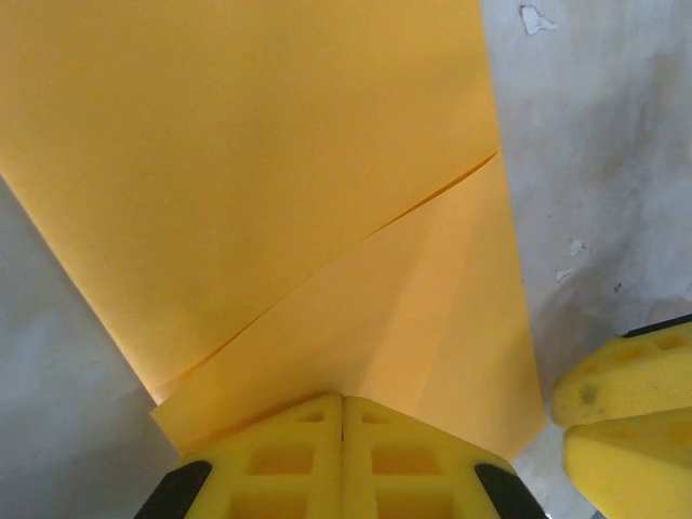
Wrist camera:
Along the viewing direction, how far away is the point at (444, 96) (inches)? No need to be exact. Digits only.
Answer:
4
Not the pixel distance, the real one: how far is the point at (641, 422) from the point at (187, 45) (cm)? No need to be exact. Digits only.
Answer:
13
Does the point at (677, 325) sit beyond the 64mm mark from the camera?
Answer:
yes
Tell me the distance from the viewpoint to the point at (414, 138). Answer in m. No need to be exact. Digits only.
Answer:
0.09
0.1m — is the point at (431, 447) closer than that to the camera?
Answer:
yes
